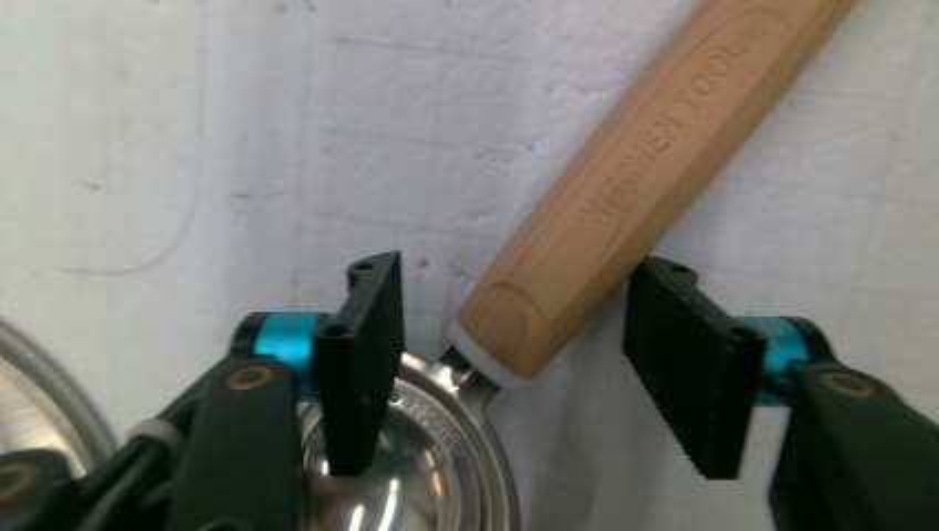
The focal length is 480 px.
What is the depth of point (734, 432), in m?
0.07
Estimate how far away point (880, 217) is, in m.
0.10
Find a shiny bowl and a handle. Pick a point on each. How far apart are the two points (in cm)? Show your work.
Shiny bowl: at (444, 465), depth ≈ 9.9 cm
Handle: at (654, 167), depth ≈ 8.8 cm
Gap in the image plane ≈ 7.1 cm
Depth gap = 9.9 - 8.8 = 1.1 cm
Straight-line distance = sqrt(gap in the image plane^2 + depth gap^2) = sqrt(7.1^2 + 1.1^2) = 7.2 cm
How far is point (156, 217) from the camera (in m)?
0.12
